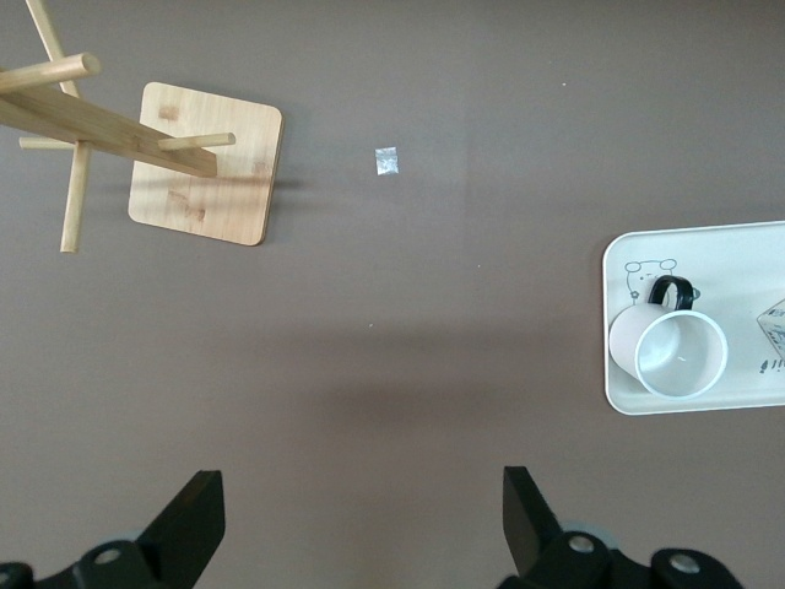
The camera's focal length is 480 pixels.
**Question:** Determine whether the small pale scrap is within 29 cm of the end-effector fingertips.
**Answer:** nope

